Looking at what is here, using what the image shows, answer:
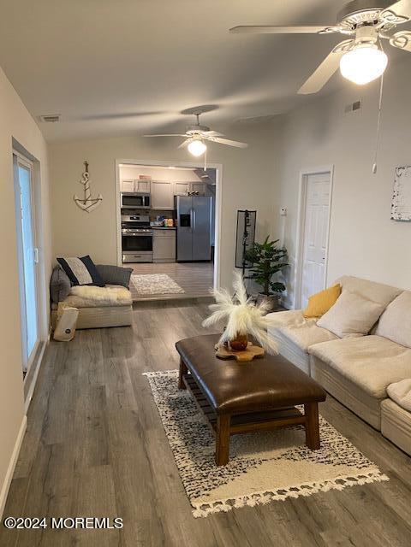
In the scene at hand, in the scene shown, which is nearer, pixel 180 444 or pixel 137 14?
pixel 137 14

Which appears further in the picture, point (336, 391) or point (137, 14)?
point (336, 391)

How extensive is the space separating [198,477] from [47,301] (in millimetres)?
2990

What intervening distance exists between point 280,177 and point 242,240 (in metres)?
1.13

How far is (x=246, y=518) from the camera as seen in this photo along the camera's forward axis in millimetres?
1949

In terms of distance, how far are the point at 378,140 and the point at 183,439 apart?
3.32 meters

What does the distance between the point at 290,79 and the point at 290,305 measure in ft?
10.7

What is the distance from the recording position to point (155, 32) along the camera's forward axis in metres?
2.03

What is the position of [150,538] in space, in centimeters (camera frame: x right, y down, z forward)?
(-25, 122, 182)

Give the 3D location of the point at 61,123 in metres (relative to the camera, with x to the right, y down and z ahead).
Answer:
(-1.43, -1.49, 3.95)

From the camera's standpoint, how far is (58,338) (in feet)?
14.5

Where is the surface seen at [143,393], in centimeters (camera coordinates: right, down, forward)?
(-50, 98, 322)

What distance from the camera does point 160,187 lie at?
10.3 metres

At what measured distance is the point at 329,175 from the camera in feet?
16.1

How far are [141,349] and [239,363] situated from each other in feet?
6.02

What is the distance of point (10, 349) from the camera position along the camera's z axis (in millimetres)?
2314

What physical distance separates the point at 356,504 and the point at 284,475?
39cm

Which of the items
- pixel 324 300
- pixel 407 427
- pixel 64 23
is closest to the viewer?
pixel 64 23

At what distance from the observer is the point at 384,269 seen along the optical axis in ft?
12.7

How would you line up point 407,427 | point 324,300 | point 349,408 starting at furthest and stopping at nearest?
point 324,300
point 349,408
point 407,427

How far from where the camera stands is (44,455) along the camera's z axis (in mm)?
2402

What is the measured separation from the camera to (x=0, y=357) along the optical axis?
206 cm

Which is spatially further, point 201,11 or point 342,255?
point 342,255
